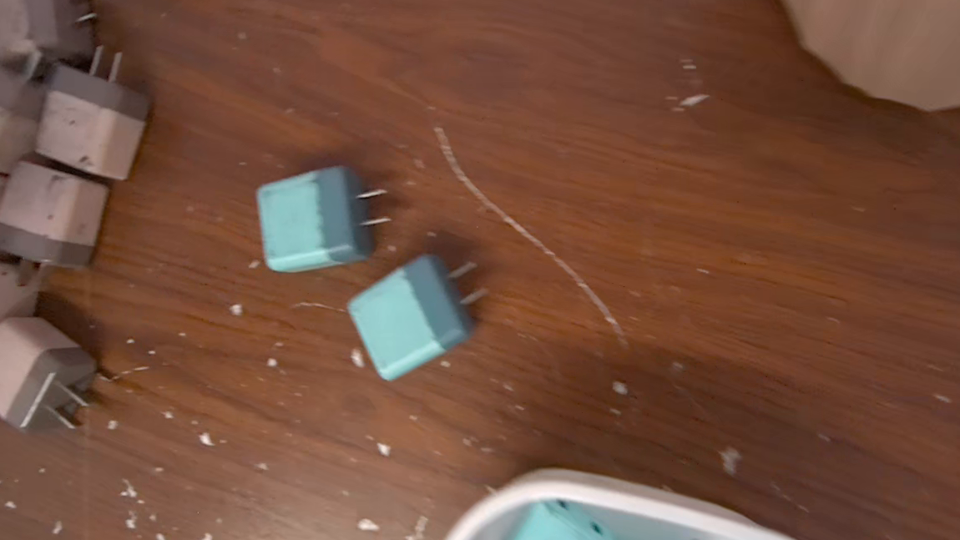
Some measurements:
Sharing only one half of the picture, right or left, which half would mostly show the teal plug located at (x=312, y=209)?
Answer:
left
To fix the centring error on the teal plug, should the camera be rotated left or right?
Answer:
left
